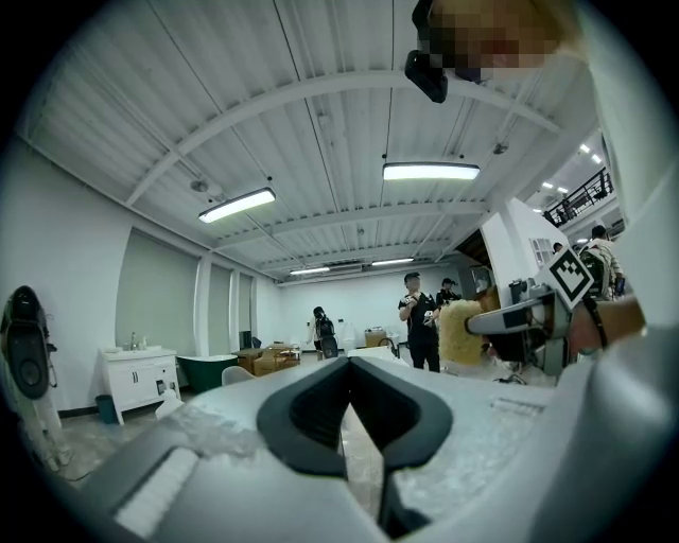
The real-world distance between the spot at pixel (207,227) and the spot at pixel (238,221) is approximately 2.2 ft.
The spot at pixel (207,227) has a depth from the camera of 7.6 ft.
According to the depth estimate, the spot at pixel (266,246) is 11.2 ft from the camera.
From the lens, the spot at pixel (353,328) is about 15.4 ft away.
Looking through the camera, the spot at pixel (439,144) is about 4.4 ft away.
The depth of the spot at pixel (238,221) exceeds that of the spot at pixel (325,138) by 3.5 ft.
